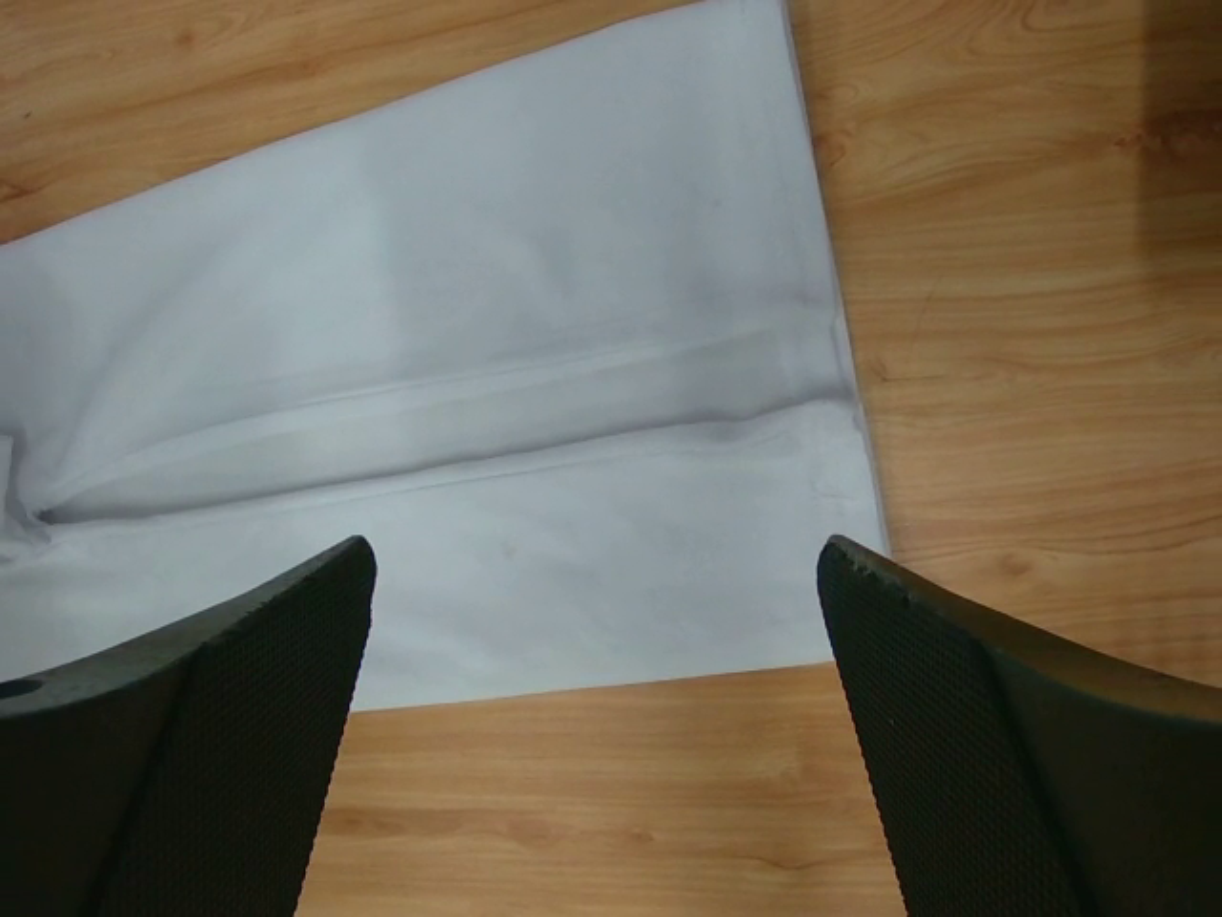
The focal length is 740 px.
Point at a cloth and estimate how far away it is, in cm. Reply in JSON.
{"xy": [503, 325], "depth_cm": 27.9}
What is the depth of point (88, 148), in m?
0.30
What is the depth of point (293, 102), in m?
0.28
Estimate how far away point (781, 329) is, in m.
0.26
